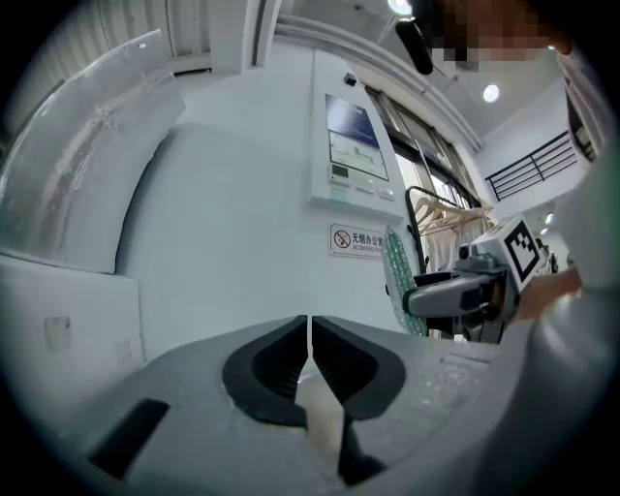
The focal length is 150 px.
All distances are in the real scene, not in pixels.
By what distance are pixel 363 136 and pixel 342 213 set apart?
51.1 cm

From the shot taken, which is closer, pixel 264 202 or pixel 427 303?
pixel 427 303

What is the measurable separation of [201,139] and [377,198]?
75.1 centimetres

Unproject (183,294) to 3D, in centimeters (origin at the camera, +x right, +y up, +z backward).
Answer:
(-34.5, -13.2, -31.4)

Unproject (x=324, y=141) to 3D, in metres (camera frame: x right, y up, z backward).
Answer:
(0.058, 0.443, -0.546)

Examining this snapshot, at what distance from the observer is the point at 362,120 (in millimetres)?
704

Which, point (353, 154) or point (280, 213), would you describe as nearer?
point (280, 213)

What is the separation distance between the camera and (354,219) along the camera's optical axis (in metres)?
0.54

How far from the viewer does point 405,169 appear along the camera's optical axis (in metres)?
1.43

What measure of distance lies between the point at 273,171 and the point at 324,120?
42.4 cm

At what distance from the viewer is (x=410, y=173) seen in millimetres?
1444

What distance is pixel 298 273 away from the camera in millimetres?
431

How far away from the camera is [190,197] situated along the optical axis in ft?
1.24

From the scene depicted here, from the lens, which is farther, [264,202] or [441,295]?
[264,202]

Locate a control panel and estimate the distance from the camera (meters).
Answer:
[354, 144], 0.599 meters

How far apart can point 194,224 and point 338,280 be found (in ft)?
1.58

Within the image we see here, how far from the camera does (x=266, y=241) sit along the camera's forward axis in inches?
16.72

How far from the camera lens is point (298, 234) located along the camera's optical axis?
1.507 ft
